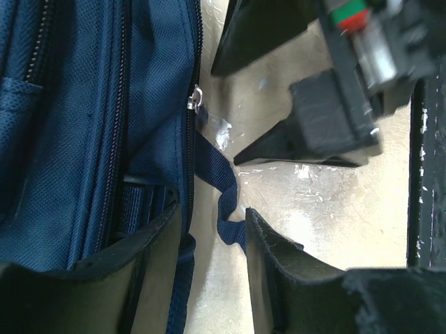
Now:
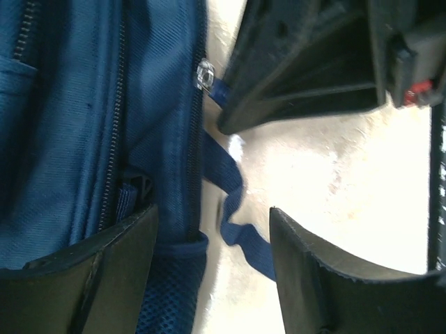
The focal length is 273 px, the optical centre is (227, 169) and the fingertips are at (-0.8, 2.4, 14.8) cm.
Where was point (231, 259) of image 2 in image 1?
[221, 260]
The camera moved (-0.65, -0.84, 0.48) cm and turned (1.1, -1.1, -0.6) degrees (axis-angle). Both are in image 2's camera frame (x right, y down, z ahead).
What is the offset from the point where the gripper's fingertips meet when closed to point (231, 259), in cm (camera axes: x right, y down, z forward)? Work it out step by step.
In image 1: (221, 260)
Lens distortion: too large to triangulate
Depth by eye ≈ 20.2 cm
Right of the camera = (x − centre x) × depth ÷ focal length = (231 − 227) × 20.2 ÷ 273 = 0.3 cm
Down from the camera = (y − centre y) × depth ÷ focal length = (259 − 169) × 20.2 ÷ 273 = 6.7 cm
From the fingertips = (right, down, depth) − fingertips = (0.3, 6.7, 20.2) − (-0.8, 2.4, 14.8) = (1.1, 4.3, 5.4) cm
If I closed now, would that point be between the fingertips? no
